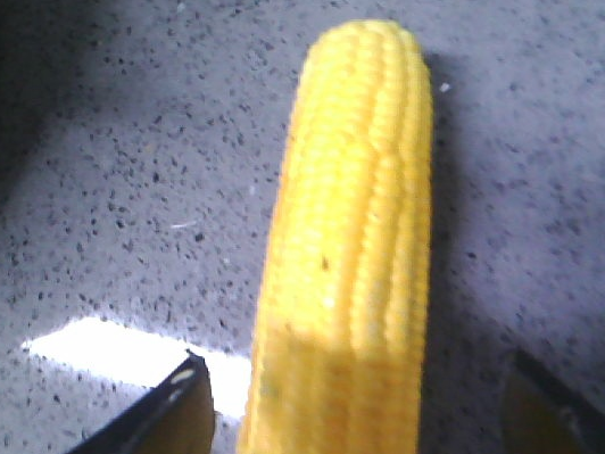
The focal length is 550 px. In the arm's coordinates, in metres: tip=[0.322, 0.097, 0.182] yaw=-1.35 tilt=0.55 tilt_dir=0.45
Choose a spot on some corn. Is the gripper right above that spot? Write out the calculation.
Corn: pixel (345, 277)
Where the gripper would land: (369, 383)
Gap right in the image: about -0.004 m
Gap up in the image: about 0.027 m
Image right, in the arm's axes = (cos(yaw), sin(yaw)) = (cos(-1.35), sin(-1.35)) = (0.219, -0.976)
Image up, in the arm's axes = (-sin(yaw), cos(yaw)) = (0.976, 0.219)
Move = gap right * image right + gap up * image up = -0.004 * (0.219, -0.976) + 0.027 * (0.976, 0.219) = (0.025, 0.010) m
Goal = tip + move = (0.322, 0.097) + (0.025, 0.010) = (0.347, 0.107) m
Length of the move = sqrt(0.025^2 + 0.010^2) = 0.027 m
Lined up (within 0.02 m)? 0.027 >= 0.02, so no
